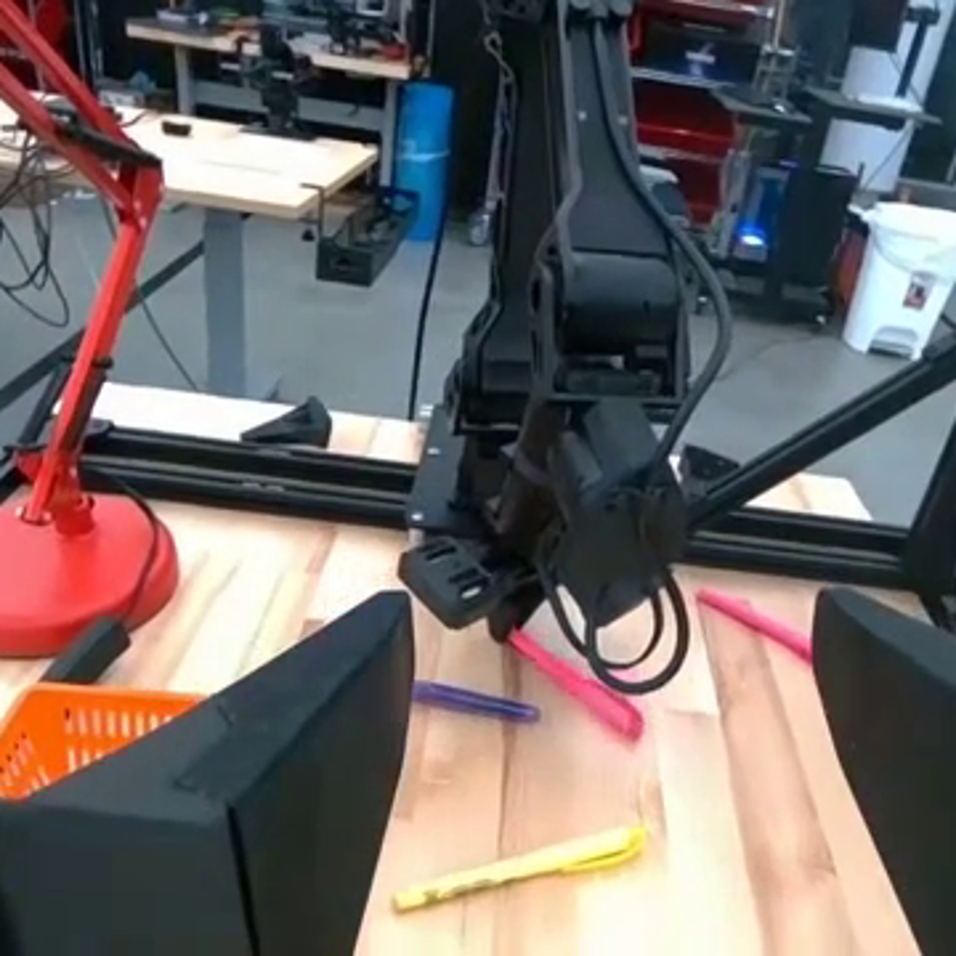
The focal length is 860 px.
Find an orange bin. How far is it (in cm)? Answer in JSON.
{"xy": [73, 726], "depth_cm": 42.5}
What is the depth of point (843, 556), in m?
0.718
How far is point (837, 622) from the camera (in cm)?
10.0
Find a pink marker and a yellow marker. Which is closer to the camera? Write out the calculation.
Pink marker: at (551, 665), depth: about 56.4 cm
Yellow marker: at (609, 848), depth: about 45.3 cm
Depths: 45.3 < 56.4
Closer: yellow marker
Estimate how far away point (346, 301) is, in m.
3.301
